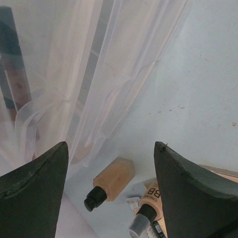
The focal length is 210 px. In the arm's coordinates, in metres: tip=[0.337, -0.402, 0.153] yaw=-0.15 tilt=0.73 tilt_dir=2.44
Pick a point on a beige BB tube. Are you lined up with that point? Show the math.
Beige BB tube: at (150, 201)
Spot straight below the gripper: (183, 88)
Error right in the image ≈ -0.003 m
Error up in the image ≈ -0.145 m
Image right, in the arm's axes = (cos(yaw), sin(yaw)) = (cos(-0.15), sin(-0.15)) = (0.989, -0.149)
Image up, in the arm's axes = (-sin(yaw), cos(yaw)) = (0.149, 0.989)
Move = error right · image right + error up · image up = -0.003 · (0.989, -0.149) + (-0.145) · (0.149, 0.989) = (-0.025, -0.143) m
New position = tip + move = (0.337, -0.402) + (-0.025, -0.143) = (0.312, -0.545) m
Distance to move = √((-0.025)² + (-0.143)²) = 0.145 m
Lined up (within 0.02 m)? 0.145 ≥ 0.02, so no
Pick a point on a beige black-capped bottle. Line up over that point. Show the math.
Beige black-capped bottle: at (112, 181)
Spot straight below the gripper: (183, 88)
Error right in the image ≈ -0.064 m
Error up in the image ≈ -0.143 m
Image right, in the arm's axes = (cos(yaw), sin(yaw)) = (cos(-0.15), sin(-0.15)) = (0.989, -0.149)
Image up, in the arm's axes = (-sin(yaw), cos(yaw)) = (0.149, 0.989)
Move = error right · image right + error up · image up = -0.064 · (0.989, -0.149) + (-0.143) · (0.149, 0.989) = (-0.085, -0.132) m
New position = tip + move = (0.337, -0.402) + (-0.085, -0.132) = (0.252, -0.534) m
Distance to move = √((-0.085)² + (-0.132)²) = 0.157 m
Lined up before moving (within 0.02 m)? 0.157 ≥ 0.02, so no
